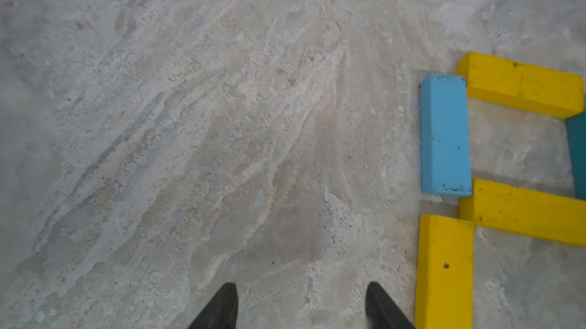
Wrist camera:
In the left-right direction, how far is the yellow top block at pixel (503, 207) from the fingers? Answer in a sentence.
Relative to the jaws, the side-to-side position of the yellow top block at pixel (503, 207) is 13.9 centimeters to the right.
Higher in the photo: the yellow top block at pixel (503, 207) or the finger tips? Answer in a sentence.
In the photo, the yellow top block at pixel (503, 207) appears higher than the finger tips.
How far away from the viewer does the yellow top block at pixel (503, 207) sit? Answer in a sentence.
In camera coordinates, the yellow top block at pixel (503, 207) has a depth of 16.0 centimeters.
